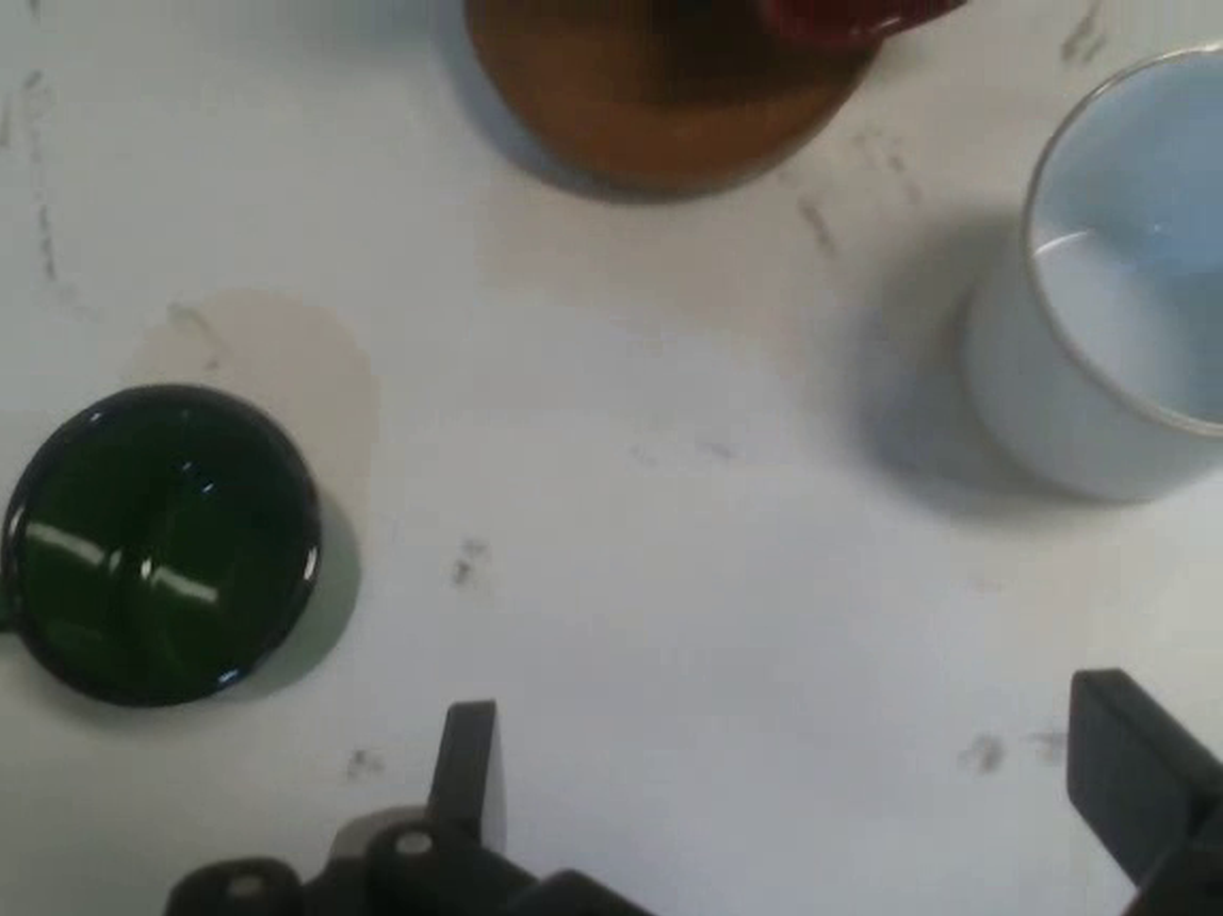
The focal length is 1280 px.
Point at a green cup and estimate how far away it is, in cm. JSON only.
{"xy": [158, 544], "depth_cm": 40.3}
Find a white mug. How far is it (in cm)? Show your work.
Location: (1117, 299)
Opposite edges: (1091, 92), (1091, 497)
Apparent size = 497 − 92 = 405 px
Real size ≈ 11.5 cm
Distance = focal length × real size ÷ apparent size = 1280 × 11.5 ÷ 405 = 36.3 cm
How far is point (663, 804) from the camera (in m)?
0.39
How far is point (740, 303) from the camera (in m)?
0.42
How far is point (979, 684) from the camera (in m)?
0.39
